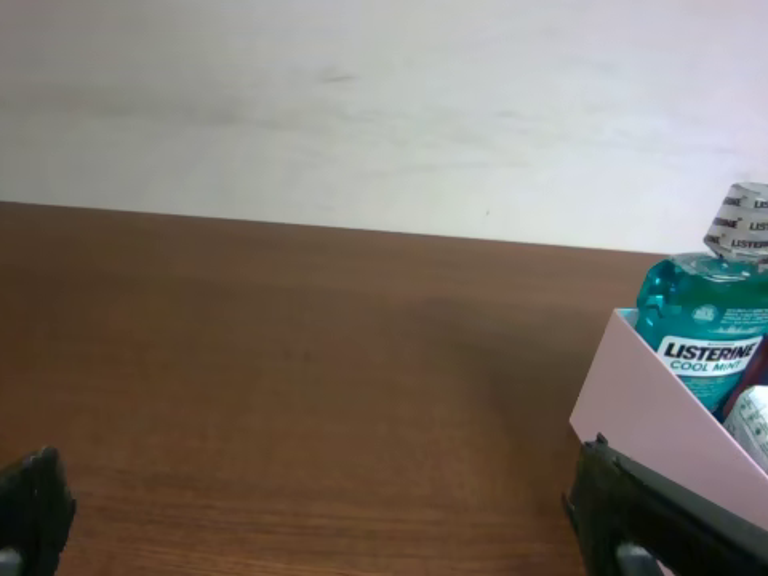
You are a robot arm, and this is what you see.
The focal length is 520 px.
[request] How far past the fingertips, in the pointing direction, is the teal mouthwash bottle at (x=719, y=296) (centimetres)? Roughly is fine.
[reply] Approximately 16 cm
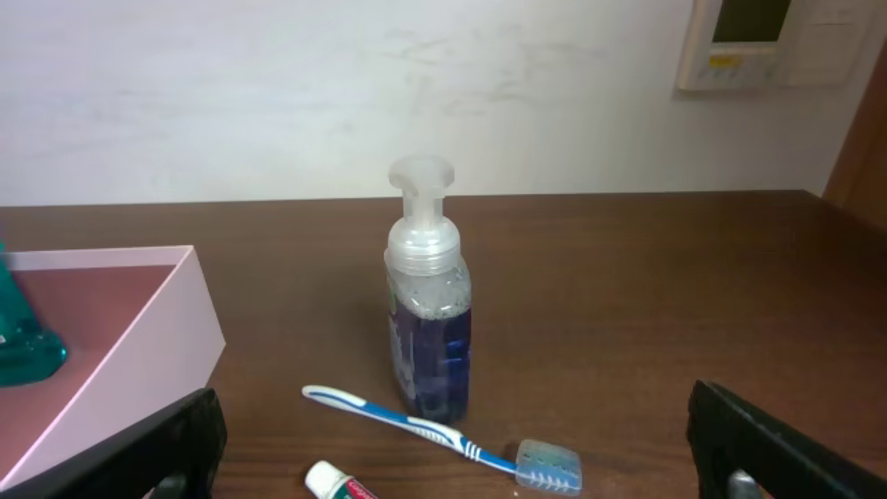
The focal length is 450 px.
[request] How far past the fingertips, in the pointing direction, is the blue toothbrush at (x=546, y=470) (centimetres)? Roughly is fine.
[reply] Approximately 10 cm
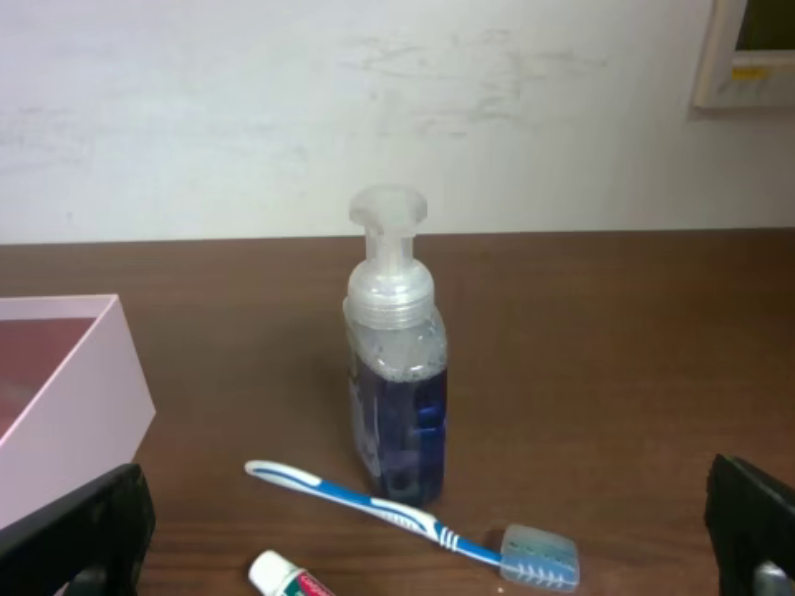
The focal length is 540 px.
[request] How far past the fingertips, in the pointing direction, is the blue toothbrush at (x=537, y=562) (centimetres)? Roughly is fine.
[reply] Approximately 10 cm
